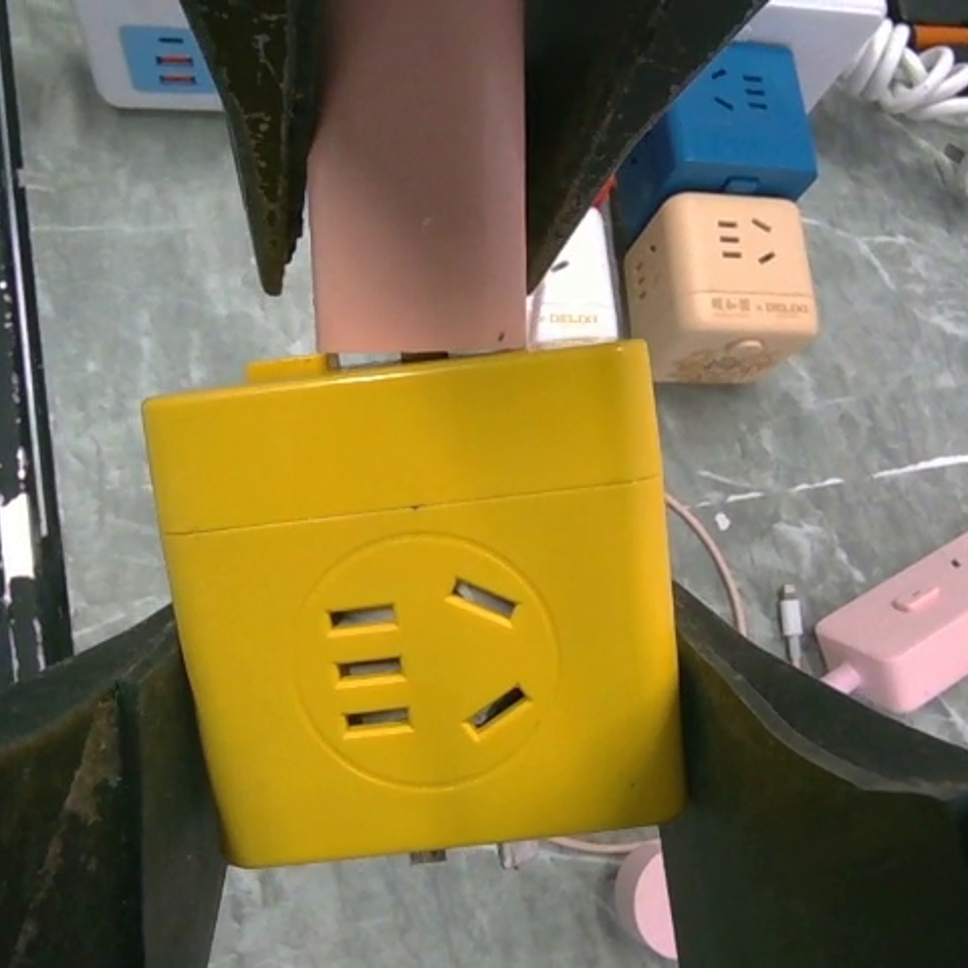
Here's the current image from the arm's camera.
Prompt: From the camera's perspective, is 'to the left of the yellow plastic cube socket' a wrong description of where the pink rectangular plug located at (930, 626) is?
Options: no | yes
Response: yes

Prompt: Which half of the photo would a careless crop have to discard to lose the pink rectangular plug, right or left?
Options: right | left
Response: right

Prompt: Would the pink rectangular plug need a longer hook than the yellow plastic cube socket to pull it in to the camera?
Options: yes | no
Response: yes

